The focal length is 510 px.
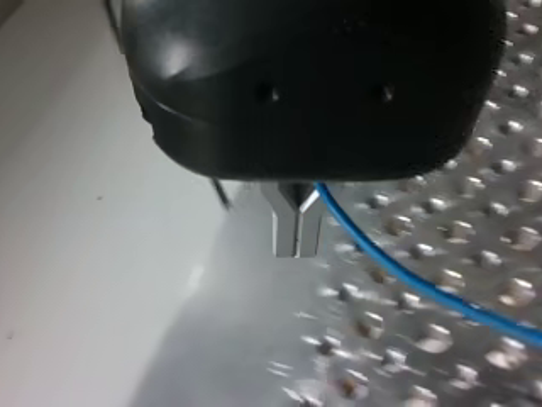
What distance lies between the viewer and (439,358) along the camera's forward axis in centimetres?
15.3

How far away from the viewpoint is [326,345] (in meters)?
0.17

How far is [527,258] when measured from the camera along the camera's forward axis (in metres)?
0.16

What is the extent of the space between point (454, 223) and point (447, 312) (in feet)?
0.11

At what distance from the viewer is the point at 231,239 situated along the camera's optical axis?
0.21 meters

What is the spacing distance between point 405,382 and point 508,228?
0.205ft

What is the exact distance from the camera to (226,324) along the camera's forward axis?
0.18 m

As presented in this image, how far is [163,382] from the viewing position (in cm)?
17.8

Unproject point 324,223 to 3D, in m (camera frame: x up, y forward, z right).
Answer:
(-0.008, 0.198, 0.021)

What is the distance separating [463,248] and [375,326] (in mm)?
40

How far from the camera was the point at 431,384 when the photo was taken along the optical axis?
0.15 meters

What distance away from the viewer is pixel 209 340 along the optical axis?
0.597 ft

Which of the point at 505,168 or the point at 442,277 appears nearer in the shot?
the point at 442,277

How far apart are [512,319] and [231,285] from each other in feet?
0.31

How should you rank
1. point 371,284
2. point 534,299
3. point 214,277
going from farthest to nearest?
point 214,277 → point 371,284 → point 534,299

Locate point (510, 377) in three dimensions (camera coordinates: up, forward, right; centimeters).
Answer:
(-4.8, 14.4, 6.7)

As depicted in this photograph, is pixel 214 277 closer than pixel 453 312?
No
